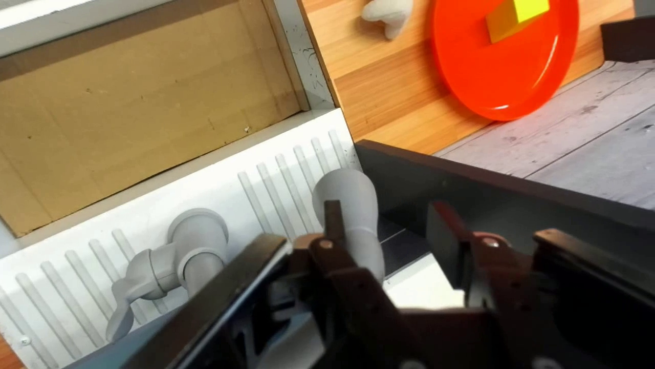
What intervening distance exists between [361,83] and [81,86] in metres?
0.274

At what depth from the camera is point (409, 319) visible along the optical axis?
0.093 meters

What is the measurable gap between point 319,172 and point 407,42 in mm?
149

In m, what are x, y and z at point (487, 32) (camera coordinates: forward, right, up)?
(0.373, 0.160, 0.151)

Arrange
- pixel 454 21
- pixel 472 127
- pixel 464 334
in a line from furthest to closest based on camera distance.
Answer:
pixel 472 127 > pixel 454 21 > pixel 464 334

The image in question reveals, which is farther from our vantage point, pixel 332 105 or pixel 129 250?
pixel 332 105

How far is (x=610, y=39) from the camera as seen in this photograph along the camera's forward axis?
0.430 m

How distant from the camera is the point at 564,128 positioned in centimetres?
32.4

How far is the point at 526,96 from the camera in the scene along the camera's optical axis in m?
0.396

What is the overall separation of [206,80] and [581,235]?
1.210ft

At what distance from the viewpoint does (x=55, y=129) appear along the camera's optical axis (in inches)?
14.65

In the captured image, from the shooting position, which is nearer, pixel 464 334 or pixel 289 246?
pixel 464 334

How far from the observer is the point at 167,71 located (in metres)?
0.391

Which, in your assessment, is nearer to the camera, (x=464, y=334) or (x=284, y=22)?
(x=464, y=334)

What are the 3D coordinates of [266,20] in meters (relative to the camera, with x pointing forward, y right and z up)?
(0.409, -0.065, 0.179)

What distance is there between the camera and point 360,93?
0.351m

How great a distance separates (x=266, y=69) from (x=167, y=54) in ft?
0.337

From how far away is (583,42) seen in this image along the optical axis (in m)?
0.427

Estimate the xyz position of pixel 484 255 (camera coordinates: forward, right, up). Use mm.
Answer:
(119, 50, -22)

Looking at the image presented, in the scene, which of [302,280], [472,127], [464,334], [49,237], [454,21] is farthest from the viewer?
[472,127]

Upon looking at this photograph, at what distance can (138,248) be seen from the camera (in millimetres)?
320

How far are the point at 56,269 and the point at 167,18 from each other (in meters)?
0.255

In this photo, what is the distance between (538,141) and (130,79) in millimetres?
391
